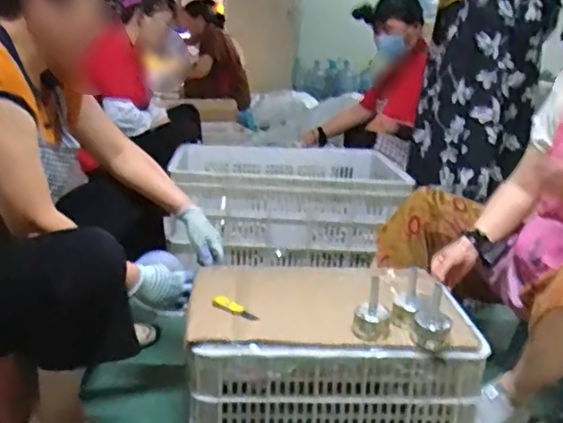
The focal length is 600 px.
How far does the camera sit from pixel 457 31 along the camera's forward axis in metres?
1.627

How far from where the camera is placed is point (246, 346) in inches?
39.83

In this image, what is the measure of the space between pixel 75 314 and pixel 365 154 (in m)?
1.233

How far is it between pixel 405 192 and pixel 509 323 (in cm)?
51.7

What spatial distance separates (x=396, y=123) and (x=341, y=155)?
0.293 metres

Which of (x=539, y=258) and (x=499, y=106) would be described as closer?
(x=539, y=258)

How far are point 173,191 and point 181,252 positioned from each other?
0.314 metres

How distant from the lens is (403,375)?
3.415 feet

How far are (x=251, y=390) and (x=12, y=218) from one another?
1.706ft

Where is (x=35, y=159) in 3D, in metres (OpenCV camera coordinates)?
(-0.435, -0.093, 1.045)

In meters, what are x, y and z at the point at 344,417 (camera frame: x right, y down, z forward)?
(0.110, 0.362, 1.059)

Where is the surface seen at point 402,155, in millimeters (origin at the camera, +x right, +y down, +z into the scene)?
(415, -192, 2071)

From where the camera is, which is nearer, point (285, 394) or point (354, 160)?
point (285, 394)

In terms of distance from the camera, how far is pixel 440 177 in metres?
1.709

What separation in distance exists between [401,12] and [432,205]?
40.47 inches

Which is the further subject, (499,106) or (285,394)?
(499,106)

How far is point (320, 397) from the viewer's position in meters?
1.047

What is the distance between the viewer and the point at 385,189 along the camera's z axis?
1.671 metres

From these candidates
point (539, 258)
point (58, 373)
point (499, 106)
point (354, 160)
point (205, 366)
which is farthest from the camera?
point (354, 160)

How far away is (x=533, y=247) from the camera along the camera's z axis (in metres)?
1.333

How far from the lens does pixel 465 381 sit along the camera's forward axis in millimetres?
1049

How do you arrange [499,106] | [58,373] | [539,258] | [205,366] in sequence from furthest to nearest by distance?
[499,106] → [539,258] → [58,373] → [205,366]

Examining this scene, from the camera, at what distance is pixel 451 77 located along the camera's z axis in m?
1.669
